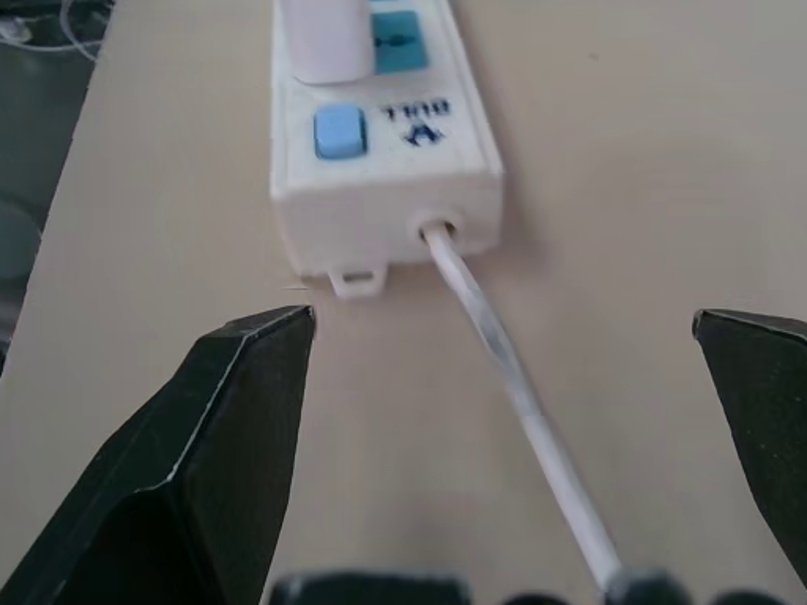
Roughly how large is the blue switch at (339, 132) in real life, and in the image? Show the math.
Real span ≈ 1.4 cm
Opposite edges: (314, 132), (366, 132)
Span in the image = 366 − 314 = 52 px
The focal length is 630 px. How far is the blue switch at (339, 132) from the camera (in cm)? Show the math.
Depth = focal length × real span ÷ span in the image = 630 × 1.4 ÷ 52 = 17.0 cm
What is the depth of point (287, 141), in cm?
16.8
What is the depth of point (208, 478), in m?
0.062
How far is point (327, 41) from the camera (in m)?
0.171
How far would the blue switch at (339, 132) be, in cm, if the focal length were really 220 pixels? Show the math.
Depth = focal length × real span ÷ span in the image = 220 × 1.4 ÷ 52 = 5.9 cm
